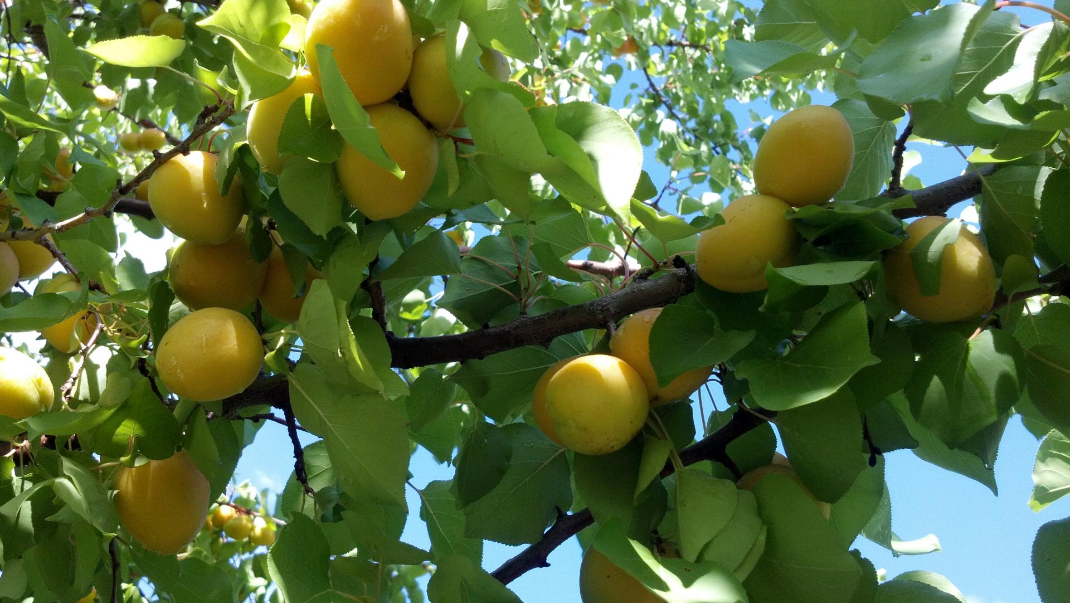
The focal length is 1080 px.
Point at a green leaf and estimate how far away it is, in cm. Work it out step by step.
Pixel: (355, 435)
Endpoints: (296, 368), (403, 504)
Size in the image = sqrt((403 - 296)^2 + (504 - 368)^2) = 173 px
Actual size ≈ 7.3 cm
Depth = focal length * actual size / size in the image = 1080 * 7.3 / 173 = 45.6 cm
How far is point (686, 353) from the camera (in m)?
0.45
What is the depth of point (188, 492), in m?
0.55
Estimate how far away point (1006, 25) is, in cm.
47.3
